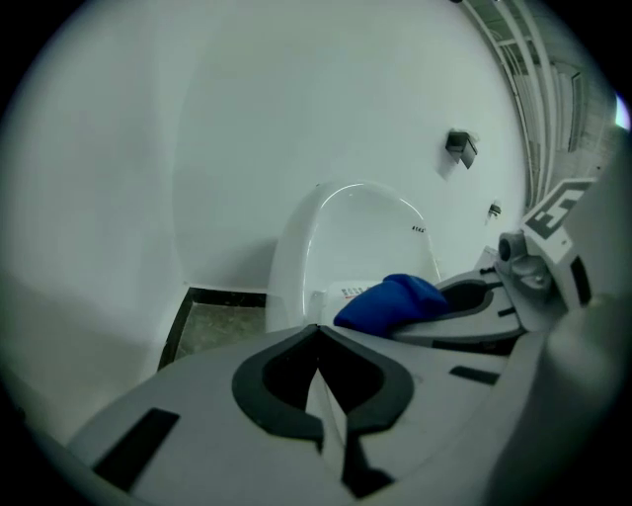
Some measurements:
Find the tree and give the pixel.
I can't find the tree in this picture.
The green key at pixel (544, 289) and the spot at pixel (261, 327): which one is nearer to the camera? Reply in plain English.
This image doesn't seem to have a green key in it.
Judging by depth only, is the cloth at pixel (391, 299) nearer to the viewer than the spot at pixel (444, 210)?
yes
